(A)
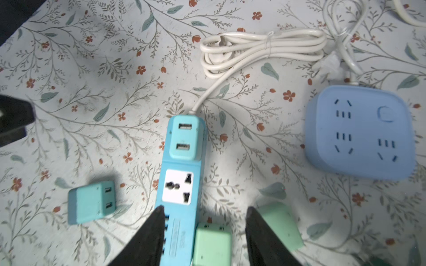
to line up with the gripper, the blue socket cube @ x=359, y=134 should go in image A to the left.
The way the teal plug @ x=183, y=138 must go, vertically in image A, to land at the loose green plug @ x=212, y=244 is down.
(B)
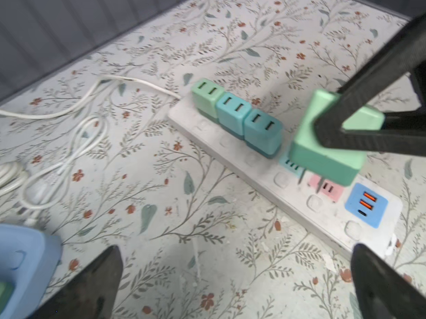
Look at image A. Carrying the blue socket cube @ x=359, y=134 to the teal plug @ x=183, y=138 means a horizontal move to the left in the frame.
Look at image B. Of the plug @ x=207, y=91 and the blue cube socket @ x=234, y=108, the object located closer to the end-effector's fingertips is the blue cube socket.
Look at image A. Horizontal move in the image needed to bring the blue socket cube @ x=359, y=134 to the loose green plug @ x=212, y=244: left.
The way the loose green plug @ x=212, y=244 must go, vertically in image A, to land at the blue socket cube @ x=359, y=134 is up.
